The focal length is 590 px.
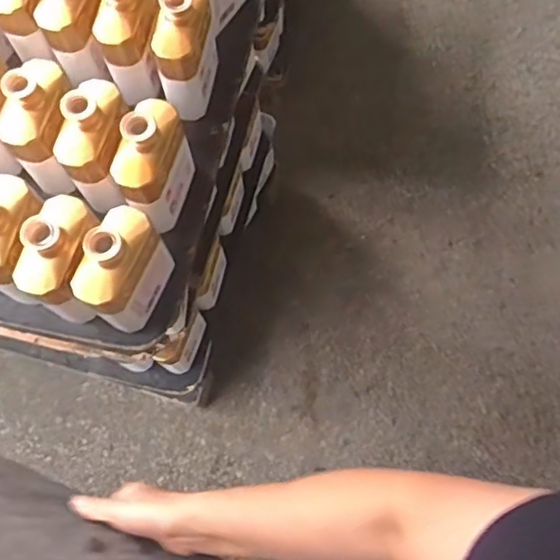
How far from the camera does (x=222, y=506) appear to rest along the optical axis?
50.0 centimetres

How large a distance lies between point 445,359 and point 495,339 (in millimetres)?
133

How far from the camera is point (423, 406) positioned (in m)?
1.390

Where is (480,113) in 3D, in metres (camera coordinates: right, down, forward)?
(0.594, -0.493, 1.739)

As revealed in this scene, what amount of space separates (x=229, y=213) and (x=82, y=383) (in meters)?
0.616

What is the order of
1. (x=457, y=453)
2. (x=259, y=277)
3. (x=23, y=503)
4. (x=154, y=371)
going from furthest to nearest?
1. (x=259, y=277)
2. (x=457, y=453)
3. (x=154, y=371)
4. (x=23, y=503)

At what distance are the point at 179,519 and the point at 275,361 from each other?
0.923 metres

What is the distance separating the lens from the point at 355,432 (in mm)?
1373

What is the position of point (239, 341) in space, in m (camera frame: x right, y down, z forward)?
(-0.098, 0.151, 1.435)

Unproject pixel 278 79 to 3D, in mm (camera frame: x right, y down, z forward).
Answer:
(-3, -556, 1634)

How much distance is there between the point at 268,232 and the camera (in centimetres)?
149.5

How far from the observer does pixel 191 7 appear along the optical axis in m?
0.724

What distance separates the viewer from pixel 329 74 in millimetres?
1700

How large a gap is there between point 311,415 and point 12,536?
0.944m

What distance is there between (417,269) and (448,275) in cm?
7.9

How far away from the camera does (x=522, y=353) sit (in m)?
1.401

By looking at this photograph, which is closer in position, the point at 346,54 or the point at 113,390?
the point at 113,390

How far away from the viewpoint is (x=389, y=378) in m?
1.415

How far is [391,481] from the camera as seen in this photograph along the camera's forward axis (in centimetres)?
42.7

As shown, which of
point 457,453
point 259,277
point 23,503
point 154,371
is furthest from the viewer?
point 259,277

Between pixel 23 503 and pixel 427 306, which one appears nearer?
pixel 23 503

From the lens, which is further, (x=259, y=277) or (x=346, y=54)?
(x=346, y=54)

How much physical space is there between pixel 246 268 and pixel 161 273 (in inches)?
28.78
